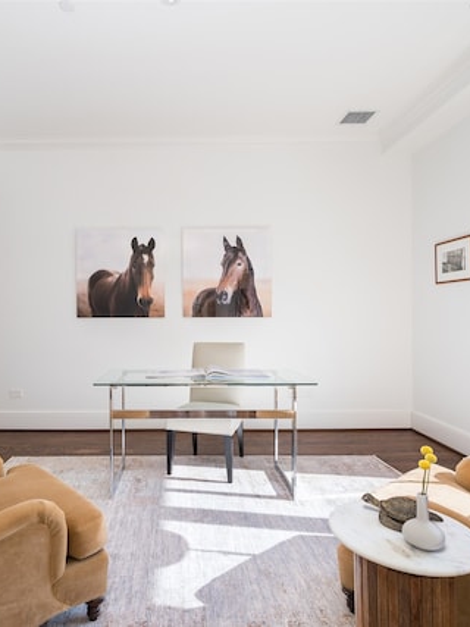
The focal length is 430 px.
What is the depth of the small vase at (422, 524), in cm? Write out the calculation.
Endpoints: (417, 494), (443, 549)
Actual size ≈ 18.7 cm
Size in pixels = sqrt((443 - 417)^2 + (549 - 494)^2) = 61 px
Distance = focal length * actual size / size in pixels = 430 * 18.7 / 61 = 131.8 cm
